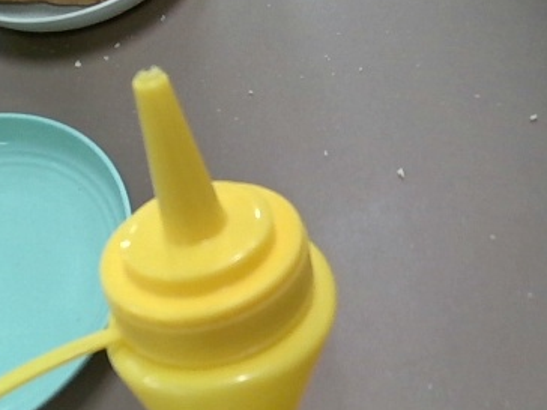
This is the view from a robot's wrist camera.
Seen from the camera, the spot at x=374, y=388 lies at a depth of 27.6 centimetres.
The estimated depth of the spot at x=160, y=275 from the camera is 9.2 centimetres.
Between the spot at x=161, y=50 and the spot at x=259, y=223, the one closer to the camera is the spot at x=259, y=223.
